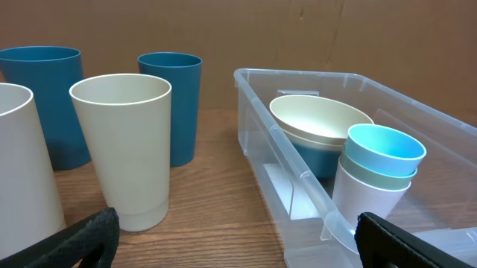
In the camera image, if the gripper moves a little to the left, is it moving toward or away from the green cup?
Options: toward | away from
away from
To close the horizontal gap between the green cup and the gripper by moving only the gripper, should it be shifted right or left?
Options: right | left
right
